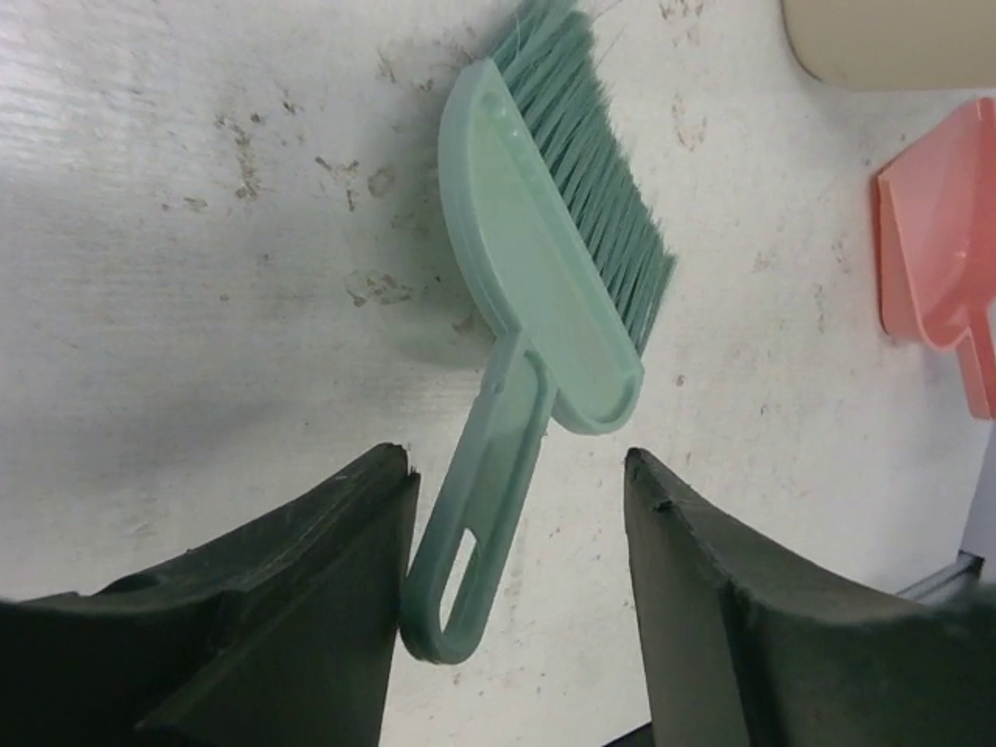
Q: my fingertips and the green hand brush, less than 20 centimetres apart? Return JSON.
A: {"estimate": true}
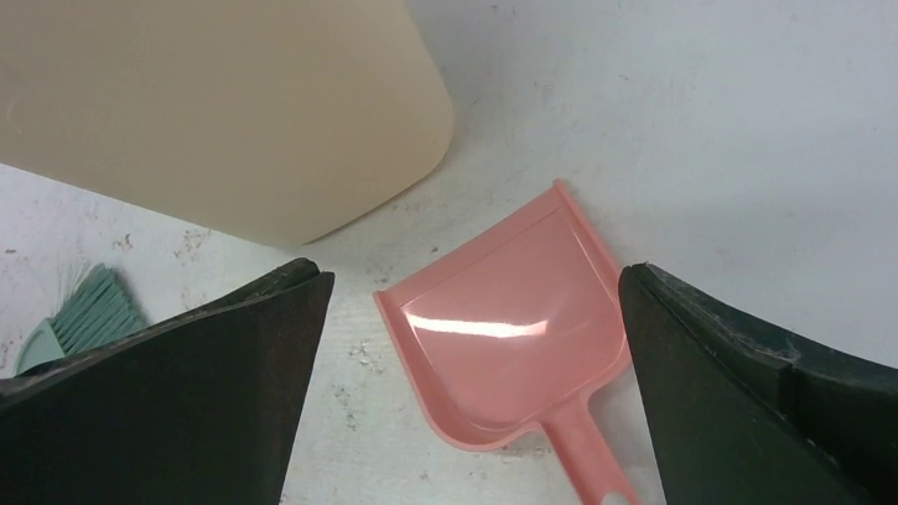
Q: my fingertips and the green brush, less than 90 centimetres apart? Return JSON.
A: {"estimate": true}
